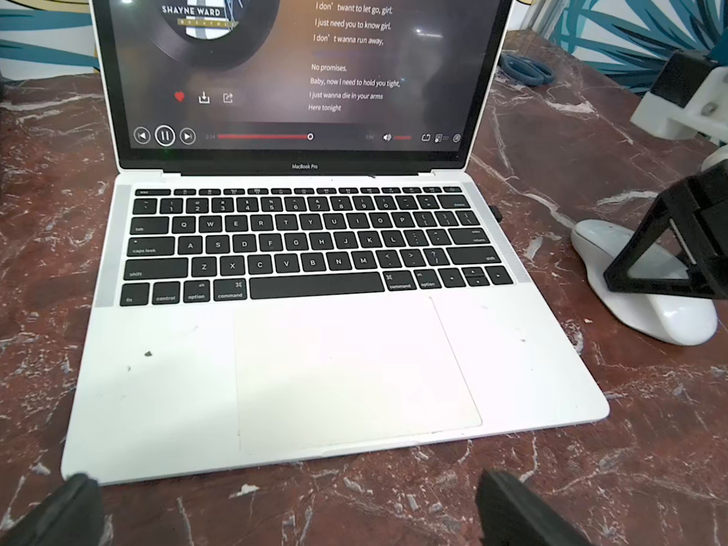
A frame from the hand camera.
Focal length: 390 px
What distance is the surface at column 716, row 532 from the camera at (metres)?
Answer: It's roughly 0.257 m from the lens.
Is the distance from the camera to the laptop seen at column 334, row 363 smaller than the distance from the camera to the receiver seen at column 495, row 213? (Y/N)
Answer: Y
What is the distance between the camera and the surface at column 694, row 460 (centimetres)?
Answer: Maybe 28.1 cm.
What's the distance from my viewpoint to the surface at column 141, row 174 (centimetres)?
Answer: Maybe 28.5 cm.
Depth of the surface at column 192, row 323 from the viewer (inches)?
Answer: It's about 9.0 in away.
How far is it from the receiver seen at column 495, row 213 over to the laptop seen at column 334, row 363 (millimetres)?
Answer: Approximately 209 mm.
